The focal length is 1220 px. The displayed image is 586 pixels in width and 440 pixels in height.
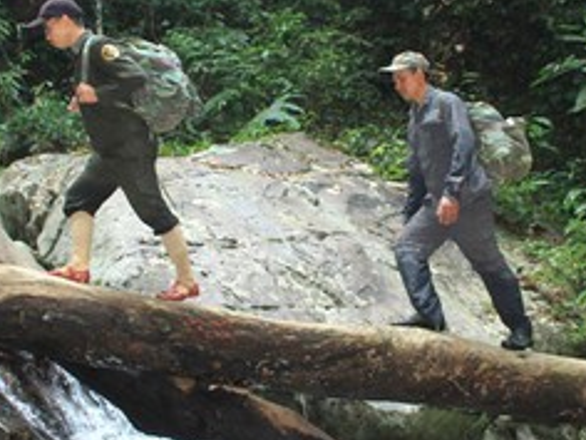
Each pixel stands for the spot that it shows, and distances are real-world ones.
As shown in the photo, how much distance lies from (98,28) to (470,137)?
8.91 m

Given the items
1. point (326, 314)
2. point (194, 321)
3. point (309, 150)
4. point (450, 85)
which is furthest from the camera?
point (450, 85)

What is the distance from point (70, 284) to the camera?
7.15 m

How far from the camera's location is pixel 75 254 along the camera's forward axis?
25.0 ft

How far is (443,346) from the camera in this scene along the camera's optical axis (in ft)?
24.1

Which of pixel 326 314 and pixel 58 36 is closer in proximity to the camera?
pixel 58 36

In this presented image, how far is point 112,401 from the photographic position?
25.6 feet

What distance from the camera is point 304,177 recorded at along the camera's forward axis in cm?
1226

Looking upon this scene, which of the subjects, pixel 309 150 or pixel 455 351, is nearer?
pixel 455 351

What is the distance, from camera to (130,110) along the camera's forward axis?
7439mm

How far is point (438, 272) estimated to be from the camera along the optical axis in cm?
1104

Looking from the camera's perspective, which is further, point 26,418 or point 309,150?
point 309,150

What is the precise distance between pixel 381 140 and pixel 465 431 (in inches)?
191

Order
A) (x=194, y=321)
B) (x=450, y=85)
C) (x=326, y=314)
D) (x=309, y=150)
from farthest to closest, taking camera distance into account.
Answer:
(x=450, y=85) → (x=309, y=150) → (x=326, y=314) → (x=194, y=321)

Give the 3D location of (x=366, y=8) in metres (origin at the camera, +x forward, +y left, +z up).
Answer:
(16.47, -0.99, 2.86)

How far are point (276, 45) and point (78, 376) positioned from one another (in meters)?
7.89

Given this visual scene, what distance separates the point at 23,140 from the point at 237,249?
4.44 metres

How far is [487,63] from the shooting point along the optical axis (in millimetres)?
15979

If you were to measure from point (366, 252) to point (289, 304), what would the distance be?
127 cm

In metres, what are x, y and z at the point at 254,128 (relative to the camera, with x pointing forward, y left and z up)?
(13.73, 0.43, 1.04)

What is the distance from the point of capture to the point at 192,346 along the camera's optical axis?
703 cm

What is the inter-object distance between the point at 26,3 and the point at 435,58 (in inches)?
216

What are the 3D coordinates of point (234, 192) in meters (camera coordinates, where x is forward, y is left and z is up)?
(11.46, 0.55, 0.26)
